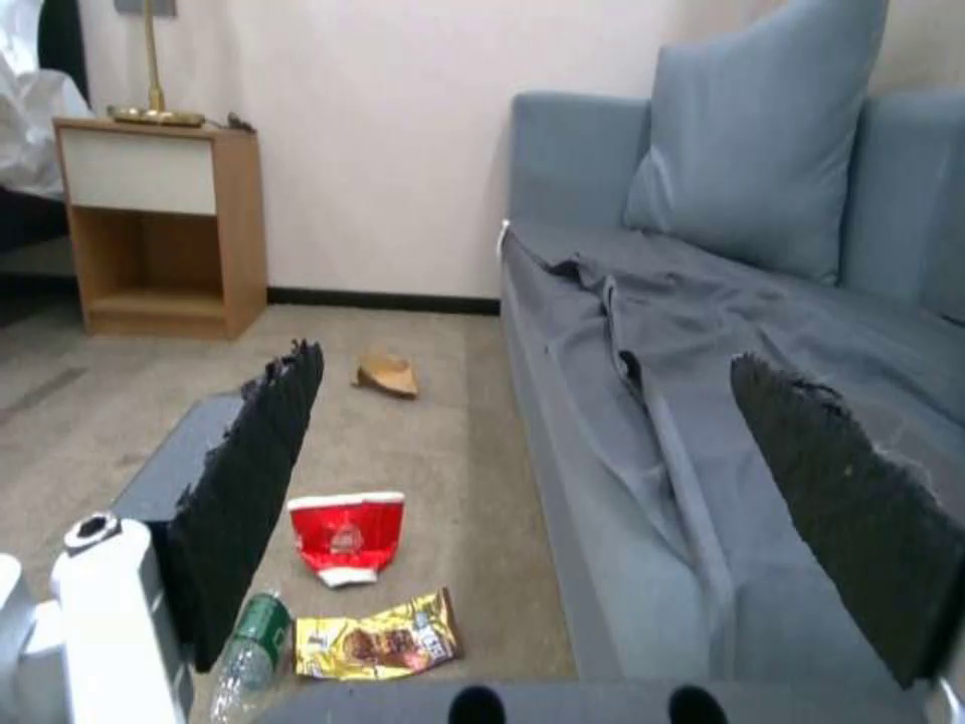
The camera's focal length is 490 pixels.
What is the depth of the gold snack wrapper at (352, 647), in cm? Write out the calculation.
Real size: about 20.7 cm
Opposite edges: (295, 659), (456, 626)
Size in pixels = sqrt((456 - 295)^2 + (659 - 626)^2) = 164 px
Depth = focal length * real size / size in pixels = 490 * 20.7 / 164 = 61.8 cm
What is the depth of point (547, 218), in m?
1.567
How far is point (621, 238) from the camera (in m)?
1.251
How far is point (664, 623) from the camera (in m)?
0.309
